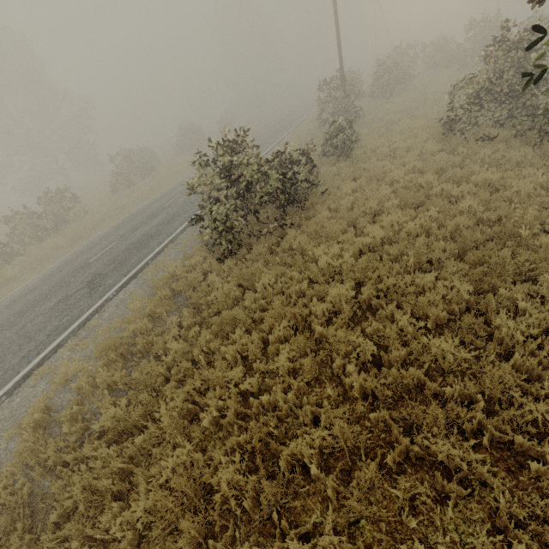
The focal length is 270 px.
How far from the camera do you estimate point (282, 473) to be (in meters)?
3.99

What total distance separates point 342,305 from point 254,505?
3.70m

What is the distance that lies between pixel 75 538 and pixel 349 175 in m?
13.1

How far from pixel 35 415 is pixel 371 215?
9883mm

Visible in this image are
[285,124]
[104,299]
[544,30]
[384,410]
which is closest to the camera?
[544,30]

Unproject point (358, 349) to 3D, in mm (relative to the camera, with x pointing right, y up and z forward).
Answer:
(1444, -1296, 4738)

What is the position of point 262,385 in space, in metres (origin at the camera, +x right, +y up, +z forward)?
(-0.22, -2.13, 5.27)

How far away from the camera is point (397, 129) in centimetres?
1533

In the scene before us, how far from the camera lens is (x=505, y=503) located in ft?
10.2

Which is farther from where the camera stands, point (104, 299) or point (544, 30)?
point (104, 299)

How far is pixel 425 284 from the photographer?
5738 mm

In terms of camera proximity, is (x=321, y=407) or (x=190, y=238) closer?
(x=321, y=407)

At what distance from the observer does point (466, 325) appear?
4988 mm

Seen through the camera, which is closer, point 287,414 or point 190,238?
point 287,414

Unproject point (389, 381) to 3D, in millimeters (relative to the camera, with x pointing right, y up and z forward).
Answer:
(1790, -1657, 4258)

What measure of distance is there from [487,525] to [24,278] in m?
19.2

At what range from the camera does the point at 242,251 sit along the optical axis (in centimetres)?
930

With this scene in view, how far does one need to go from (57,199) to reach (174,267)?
732 inches

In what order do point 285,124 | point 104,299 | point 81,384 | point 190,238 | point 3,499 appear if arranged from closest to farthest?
point 3,499 < point 81,384 < point 104,299 < point 190,238 < point 285,124

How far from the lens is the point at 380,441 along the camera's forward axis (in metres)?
3.95

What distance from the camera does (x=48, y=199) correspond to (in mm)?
20453

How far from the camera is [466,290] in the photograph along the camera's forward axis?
16.3 feet
